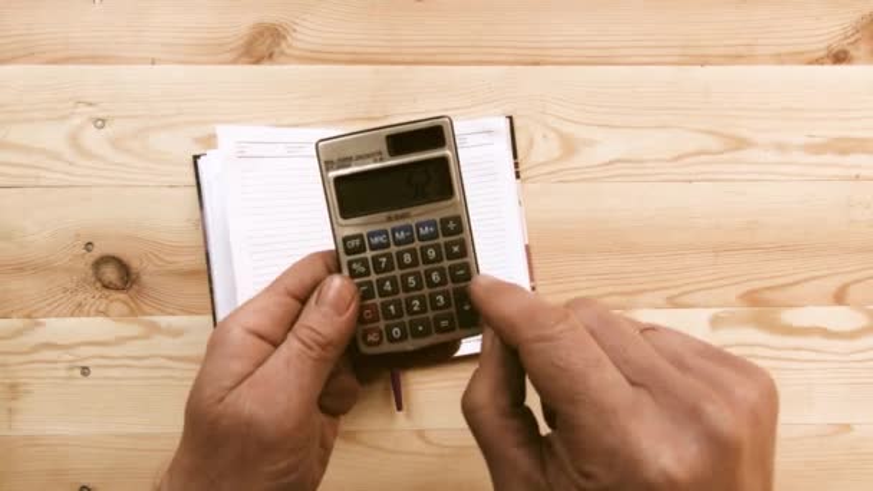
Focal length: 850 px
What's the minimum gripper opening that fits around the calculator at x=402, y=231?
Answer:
0.072 m
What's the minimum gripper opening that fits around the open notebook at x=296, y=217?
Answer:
0.198 m
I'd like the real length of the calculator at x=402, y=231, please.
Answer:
0.119 m
